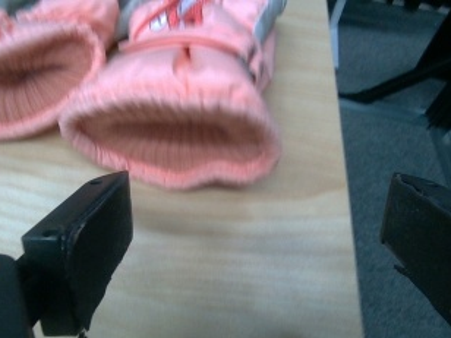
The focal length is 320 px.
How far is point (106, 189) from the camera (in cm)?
8.3
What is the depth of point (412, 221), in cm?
8.2
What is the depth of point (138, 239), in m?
0.14
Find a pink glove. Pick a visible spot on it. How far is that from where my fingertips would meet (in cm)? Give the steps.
Where the fingertips would meet: pixel (250, 193), depth ≈ 11.2 cm
Pink glove: pixel (188, 60), depth ≈ 13.4 cm
Ahead = object depth − fingertip depth = 13.4 − 11.2 = 2.2 cm
Right of the fingertips ≈ -2.4 cm
Down from the fingertips ≈ -5.5 cm
Straight-line distance = √(ahead² + right² + down²) = √(2.2² + (-2.4)² + (-5.5)²) = 6.4 cm
